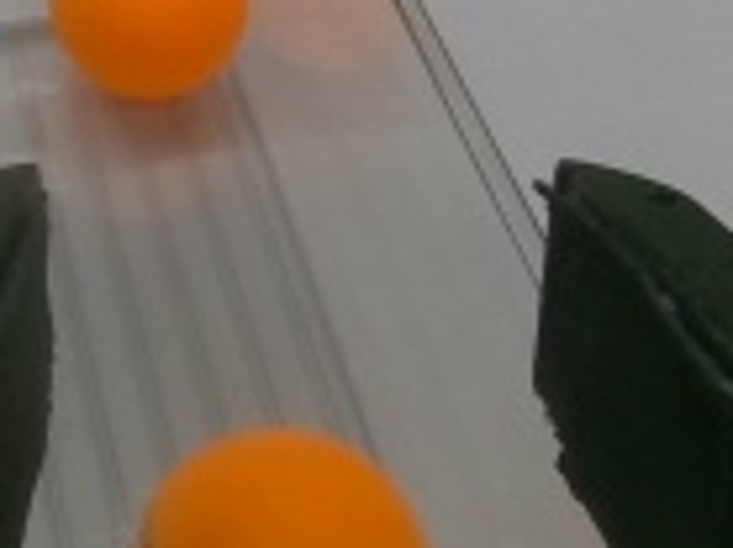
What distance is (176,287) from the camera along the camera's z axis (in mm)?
216

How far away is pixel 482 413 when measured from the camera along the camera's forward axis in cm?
21.6

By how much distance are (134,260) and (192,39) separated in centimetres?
4.4

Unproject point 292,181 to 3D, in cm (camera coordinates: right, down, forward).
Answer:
(-1.6, -1.9, 23.6)

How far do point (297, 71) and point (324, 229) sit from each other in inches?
1.67

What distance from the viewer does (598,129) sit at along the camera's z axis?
26.3cm

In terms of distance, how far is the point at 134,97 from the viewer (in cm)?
23.8

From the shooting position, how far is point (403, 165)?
0.244 meters

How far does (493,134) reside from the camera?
25.4 cm

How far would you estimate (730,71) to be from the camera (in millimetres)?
281

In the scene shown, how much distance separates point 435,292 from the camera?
9.01 inches

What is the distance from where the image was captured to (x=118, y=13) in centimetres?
21.0

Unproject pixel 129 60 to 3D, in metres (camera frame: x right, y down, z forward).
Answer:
(-0.046, -0.041, 0.216)

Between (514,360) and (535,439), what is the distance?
0.053 feet

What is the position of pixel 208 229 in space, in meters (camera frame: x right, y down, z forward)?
(-0.032, -0.009, 0.225)
